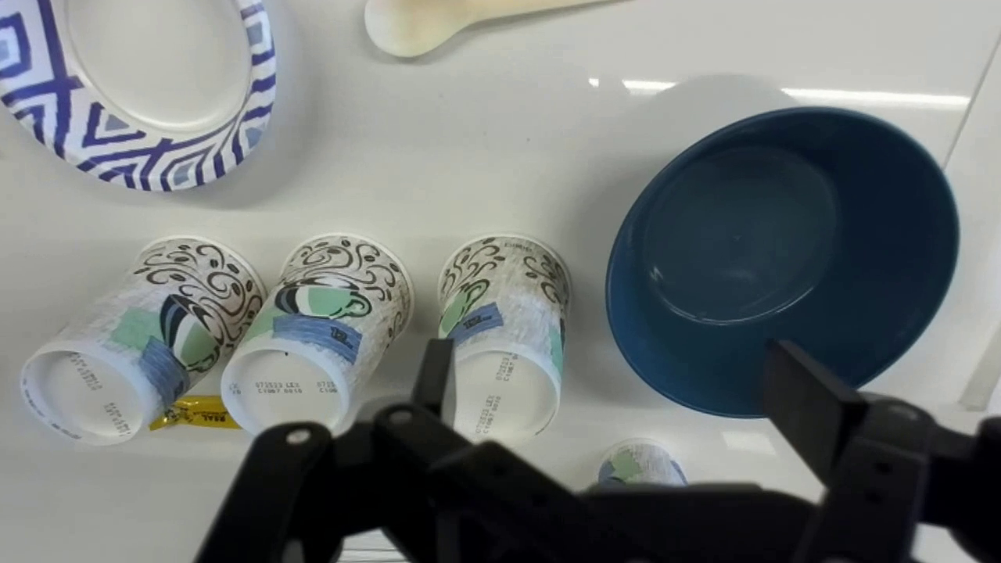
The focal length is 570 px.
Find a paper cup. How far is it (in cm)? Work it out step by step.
Location: (137, 349)
Edge pixels: (102, 298), (188, 388)
Size in pixels = √((188 − 102)² + (388 − 298)²) = 124 px
True size ≈ 6.5 cm
Distance from the camera = focal length × true size / size in pixels = 570 × 6.5 / 124 = 29.9 cm
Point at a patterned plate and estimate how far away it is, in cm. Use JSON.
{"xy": [141, 159], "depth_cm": 31.9}
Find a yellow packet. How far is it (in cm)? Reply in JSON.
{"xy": [199, 409], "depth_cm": 42.0}
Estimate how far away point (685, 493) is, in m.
0.095
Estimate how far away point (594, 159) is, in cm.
33.9
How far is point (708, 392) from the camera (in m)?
0.341
